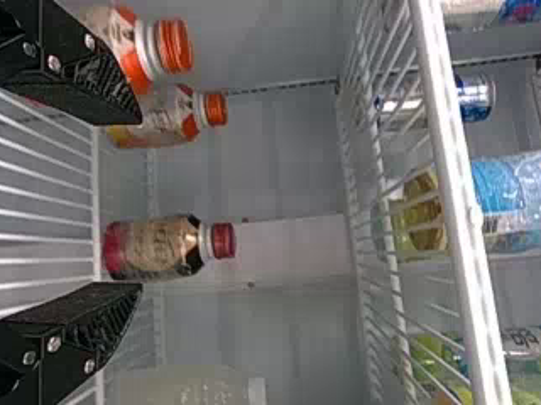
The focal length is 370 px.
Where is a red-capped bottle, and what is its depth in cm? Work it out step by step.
Pixel: (158, 248)
Edge pixels: (103, 256), (234, 240)
Size in the image = √((234 − 103)² + (256 − 240)²) = 132 px
Actual size ≈ 12.9 cm
Distance = focal length × actual size / size in the image = 370 × 12.9 / 132 = 36.2 cm
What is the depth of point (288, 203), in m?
0.536
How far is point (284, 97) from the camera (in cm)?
54.5
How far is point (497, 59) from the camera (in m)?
0.504
